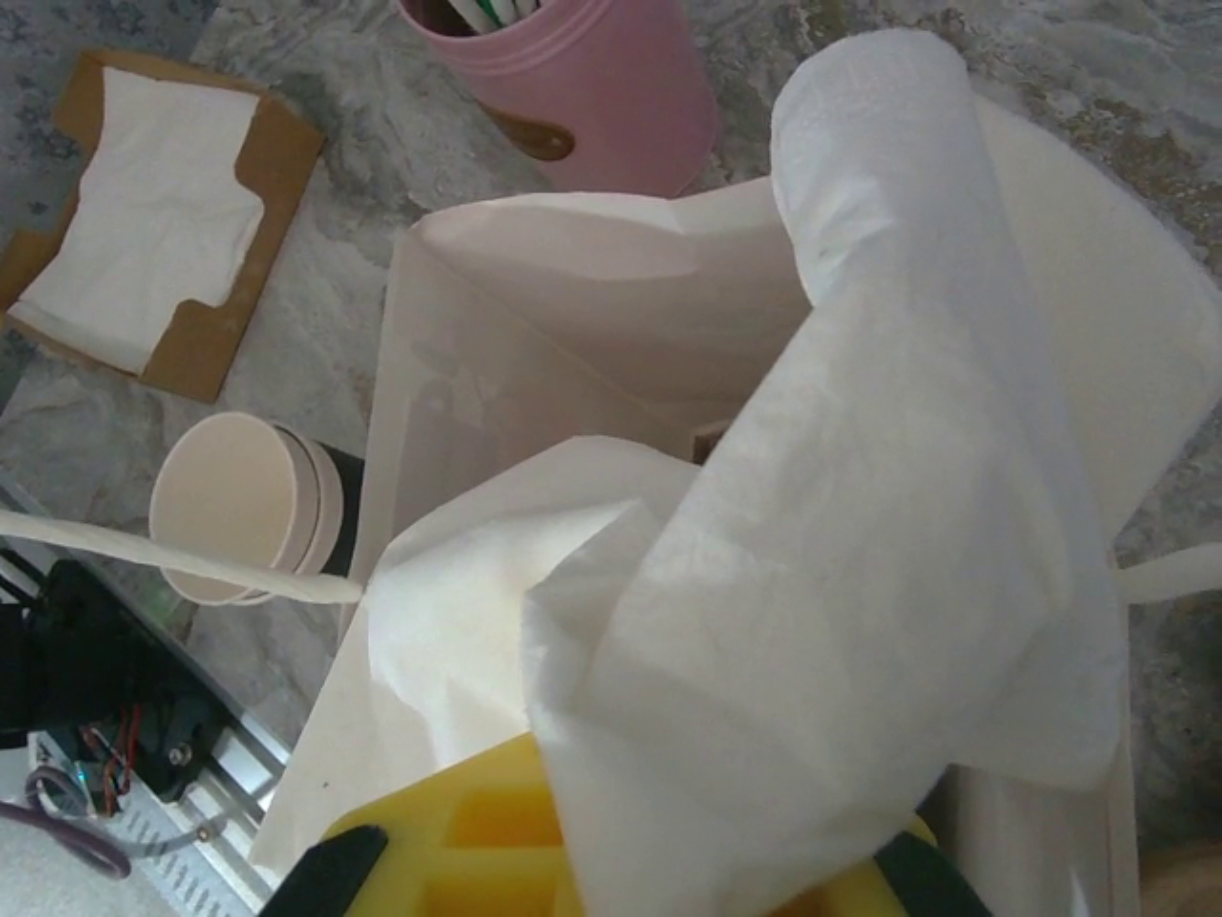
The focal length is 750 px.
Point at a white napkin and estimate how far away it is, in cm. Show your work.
Location: (163, 228)
Opposite edges: (98, 358), (204, 89)
Apparent span = sqrt((204 - 98)^2 + (358 - 89)^2) = 289 px
Physical span: about 21.0 cm
Depth = focal length * physical span / apparent span = 750 * 21.0 / 289 = 54.5 cm
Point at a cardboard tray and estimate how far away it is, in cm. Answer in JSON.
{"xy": [188, 363], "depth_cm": 49.0}
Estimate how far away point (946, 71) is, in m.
0.093
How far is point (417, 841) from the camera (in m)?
0.061
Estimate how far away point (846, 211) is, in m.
0.080
